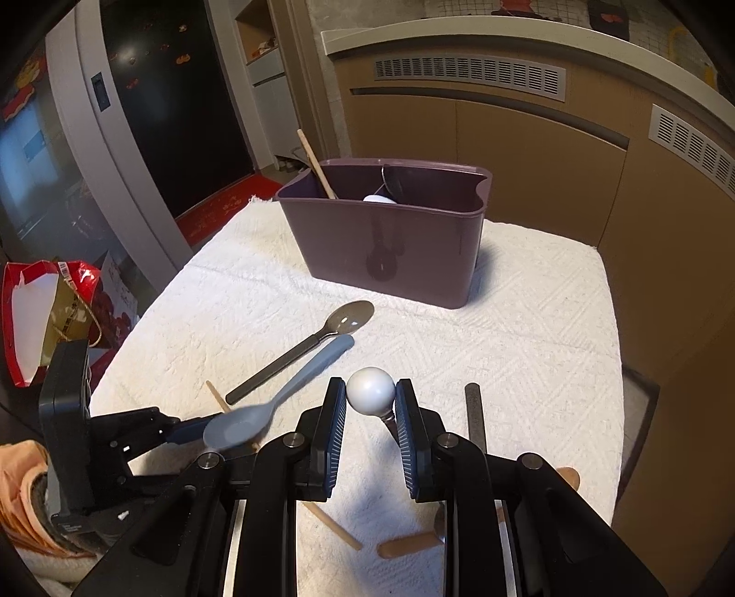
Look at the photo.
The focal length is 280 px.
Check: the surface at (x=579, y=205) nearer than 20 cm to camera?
no
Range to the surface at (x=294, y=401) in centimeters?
22.3 cm
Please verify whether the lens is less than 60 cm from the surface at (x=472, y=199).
yes
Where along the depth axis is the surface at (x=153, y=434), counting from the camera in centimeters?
15.8 cm
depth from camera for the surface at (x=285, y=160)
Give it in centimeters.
194.8 cm
